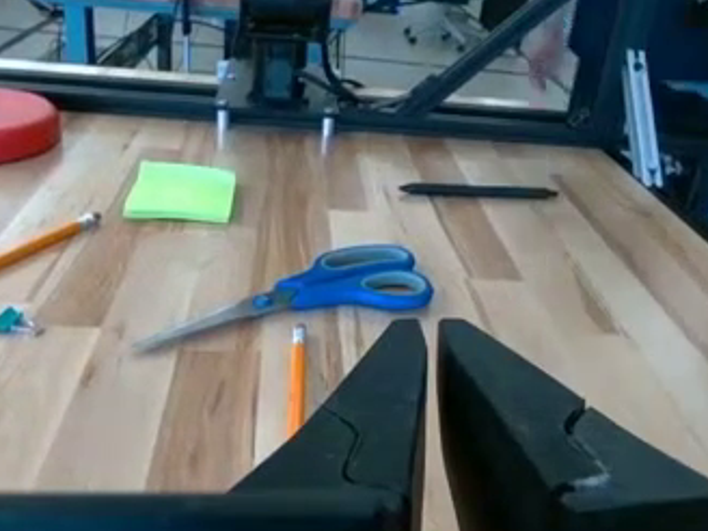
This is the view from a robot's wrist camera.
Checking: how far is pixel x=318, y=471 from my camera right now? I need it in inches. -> 2.4 inches
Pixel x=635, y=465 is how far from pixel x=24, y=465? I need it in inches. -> 11.7 inches
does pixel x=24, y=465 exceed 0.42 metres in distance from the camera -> no
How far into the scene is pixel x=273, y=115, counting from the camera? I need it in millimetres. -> 717 millimetres
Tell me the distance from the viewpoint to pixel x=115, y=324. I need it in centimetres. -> 39.7 centimetres
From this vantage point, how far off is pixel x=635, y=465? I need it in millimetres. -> 63 millimetres
